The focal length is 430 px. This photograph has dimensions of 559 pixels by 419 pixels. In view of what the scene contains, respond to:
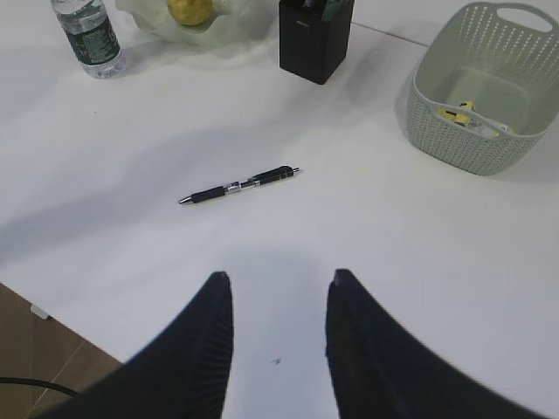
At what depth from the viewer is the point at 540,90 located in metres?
0.558

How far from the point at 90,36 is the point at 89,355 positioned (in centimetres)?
88.7

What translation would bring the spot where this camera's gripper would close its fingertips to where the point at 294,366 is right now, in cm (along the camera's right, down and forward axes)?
(1.4, 13.7, 28.1)

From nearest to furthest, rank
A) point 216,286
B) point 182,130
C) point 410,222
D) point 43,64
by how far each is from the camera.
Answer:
point 216,286 < point 410,222 < point 182,130 < point 43,64

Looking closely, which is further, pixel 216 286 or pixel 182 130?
pixel 182 130

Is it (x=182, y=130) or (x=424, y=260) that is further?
(x=182, y=130)

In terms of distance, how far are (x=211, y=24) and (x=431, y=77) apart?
0.317m

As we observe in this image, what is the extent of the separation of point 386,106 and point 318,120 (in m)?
0.095

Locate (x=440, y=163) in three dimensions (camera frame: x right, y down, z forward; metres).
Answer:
(0.195, -0.035, 0.525)

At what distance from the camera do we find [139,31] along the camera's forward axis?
26.71 inches

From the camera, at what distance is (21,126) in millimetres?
575

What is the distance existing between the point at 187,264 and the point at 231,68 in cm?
31.1

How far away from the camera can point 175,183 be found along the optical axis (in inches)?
20.37

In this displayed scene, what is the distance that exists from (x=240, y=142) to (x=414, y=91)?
219mm

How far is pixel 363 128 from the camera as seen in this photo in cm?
56.0

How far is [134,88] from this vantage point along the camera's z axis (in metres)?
0.609

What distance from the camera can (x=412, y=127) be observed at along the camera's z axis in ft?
1.702

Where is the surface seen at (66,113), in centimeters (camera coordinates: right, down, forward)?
(-29.0, -10.6, 58.5)

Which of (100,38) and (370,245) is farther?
(100,38)

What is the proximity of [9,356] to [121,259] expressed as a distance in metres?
0.938

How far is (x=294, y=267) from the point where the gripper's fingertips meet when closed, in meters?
0.339

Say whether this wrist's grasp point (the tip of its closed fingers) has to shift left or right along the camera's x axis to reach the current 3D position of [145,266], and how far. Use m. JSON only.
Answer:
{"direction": "left", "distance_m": 0.144}

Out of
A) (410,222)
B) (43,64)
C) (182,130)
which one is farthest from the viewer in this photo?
(43,64)

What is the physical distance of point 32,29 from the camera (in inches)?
27.09

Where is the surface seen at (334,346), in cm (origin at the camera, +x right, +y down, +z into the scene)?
(1.3, 3.9, 10.8)

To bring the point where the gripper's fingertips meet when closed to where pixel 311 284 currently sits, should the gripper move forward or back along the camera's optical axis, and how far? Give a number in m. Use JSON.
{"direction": "forward", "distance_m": 0.323}

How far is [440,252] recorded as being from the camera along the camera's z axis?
461 millimetres
